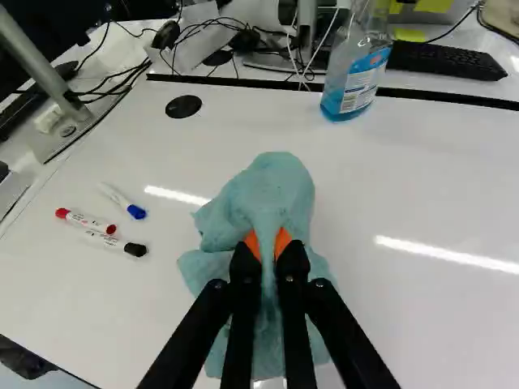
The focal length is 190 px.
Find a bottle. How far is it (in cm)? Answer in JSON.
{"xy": [361, 49], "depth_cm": 30.0}
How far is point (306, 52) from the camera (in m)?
0.467
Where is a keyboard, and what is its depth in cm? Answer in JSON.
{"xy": [409, 56], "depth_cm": 44.6}
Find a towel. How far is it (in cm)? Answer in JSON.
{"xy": [269, 198], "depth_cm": 14.9}
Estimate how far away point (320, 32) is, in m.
0.446
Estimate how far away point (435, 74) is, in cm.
44.8
